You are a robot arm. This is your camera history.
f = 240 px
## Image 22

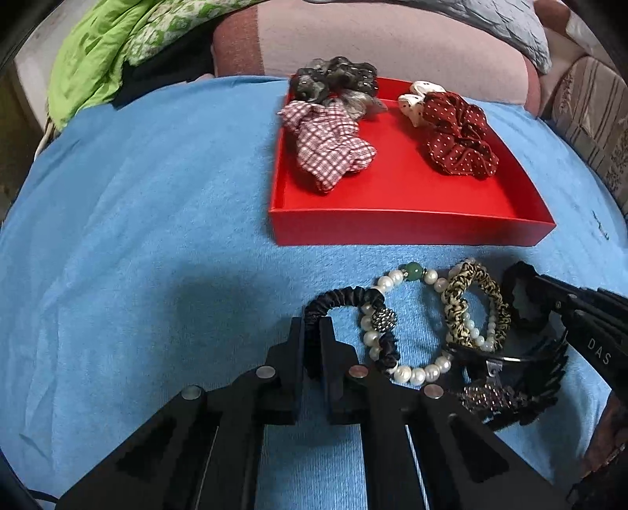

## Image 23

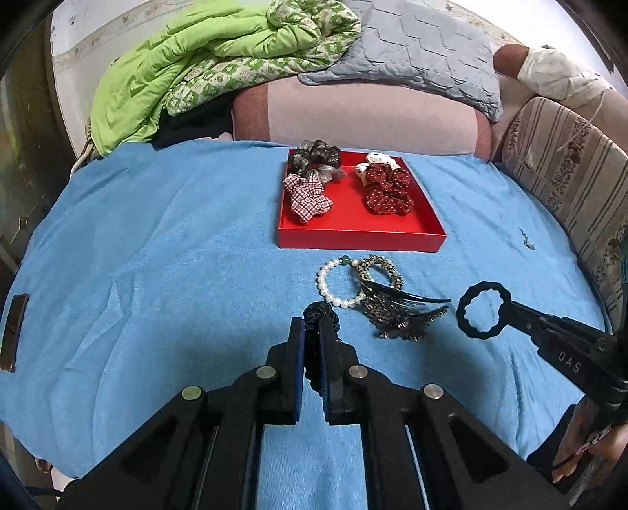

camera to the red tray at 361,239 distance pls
The depth is 31.0 centimetres.

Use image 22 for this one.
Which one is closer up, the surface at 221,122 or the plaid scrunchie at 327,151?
That's the plaid scrunchie at 327,151.

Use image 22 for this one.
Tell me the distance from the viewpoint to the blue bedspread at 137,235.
About 15.8 centimetres.

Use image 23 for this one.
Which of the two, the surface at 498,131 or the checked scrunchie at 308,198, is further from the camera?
The more distant is the surface at 498,131.

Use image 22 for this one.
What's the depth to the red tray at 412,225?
Roughly 13.7 centimetres from the viewpoint.

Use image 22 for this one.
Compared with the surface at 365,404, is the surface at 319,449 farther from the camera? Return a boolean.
True

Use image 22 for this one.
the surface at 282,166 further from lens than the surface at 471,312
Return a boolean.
True

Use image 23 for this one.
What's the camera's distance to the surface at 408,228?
Its depth is about 36.0 centimetres.

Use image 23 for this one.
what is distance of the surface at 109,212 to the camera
34.4 centimetres or so.

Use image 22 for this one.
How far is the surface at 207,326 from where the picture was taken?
It's roughly 12.8 centimetres from the lens.

